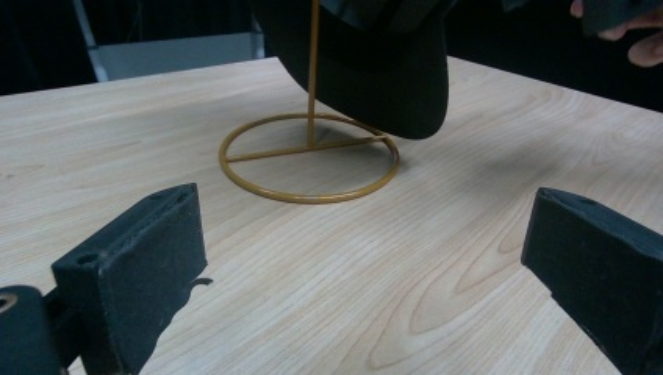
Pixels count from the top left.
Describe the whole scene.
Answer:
A black cap hangs over a gold-coloured wire stand with a round base, which sits on a pale wood-grain table. Two dark gripper jaws reach in from the left and right near the bottom of the view. Part of a person's hand shows at the top right, and the background is mostly dark.
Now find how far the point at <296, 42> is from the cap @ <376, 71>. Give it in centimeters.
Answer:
7.7 cm.
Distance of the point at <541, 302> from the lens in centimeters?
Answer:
18.3 cm.
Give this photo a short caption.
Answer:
Gripper facing a black cap on a gold stand
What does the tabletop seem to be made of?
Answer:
Light wood or wood-look laminate
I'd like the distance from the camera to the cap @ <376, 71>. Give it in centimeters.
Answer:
24.4 cm.
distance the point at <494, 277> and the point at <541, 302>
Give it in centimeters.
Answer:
2.6 cm.
